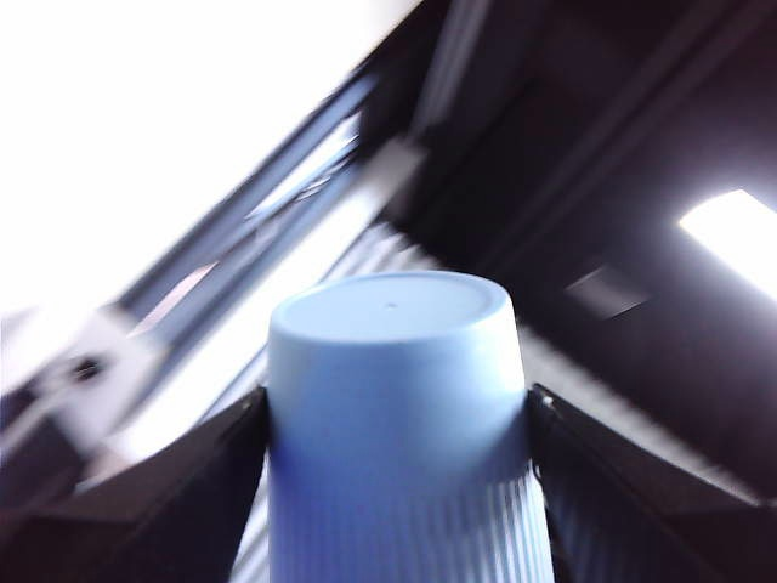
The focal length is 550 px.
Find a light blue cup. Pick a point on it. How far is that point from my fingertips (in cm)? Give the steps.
Where the fingertips would meet: at (396, 403), depth ≈ 13.3 cm
Light blue cup: at (403, 482), depth ≈ 10.4 cm
Ahead = object depth - fingertip depth = 10.4 - 13.3 = -2.9 cm
Right of the fingertips ≈ 0.1 cm
Down from the fingertips ≈ 0.9 cm
Distance = √(ahead² + right² + down²) = √((-2.9)² + 0.1² + 0.9²) = 3.0 cm
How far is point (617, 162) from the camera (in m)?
2.560
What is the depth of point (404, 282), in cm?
13.7
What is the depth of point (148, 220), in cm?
129.0
